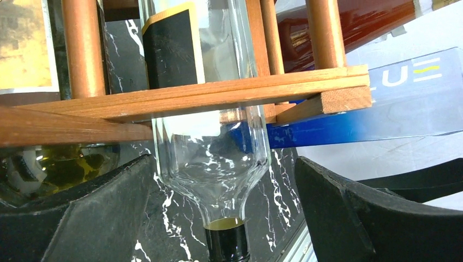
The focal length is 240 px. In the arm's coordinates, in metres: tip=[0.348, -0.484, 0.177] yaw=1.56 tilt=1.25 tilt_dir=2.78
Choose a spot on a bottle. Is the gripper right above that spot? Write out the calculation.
Bottle: at (372, 17)
Spot straight below the gripper: (223, 161)
Gap right in the image ≈ 0.094 m
Gap up in the image ≈ 0.119 m
Image right, in the arm's axes = (cos(yaw), sin(yaw)) = (cos(1.56), sin(1.56)) = (0.011, 1.000)
Image up, in the arm's axes = (-sin(yaw), cos(yaw)) = (-1.000, 0.011)
Move = gap right · image right + gap up · image up = 0.094 · (0.011, 1.000) + 0.119 · (-1.000, 0.011) = (-0.118, 0.095) m
New position = tip + move = (0.348, -0.484) + (-0.118, 0.095) = (0.230, -0.389) m
Length of the move = √((-0.118)² + 0.095²) = 0.151 m
Lined up (within 0.02 m)? 0.151 ≥ 0.02, so no
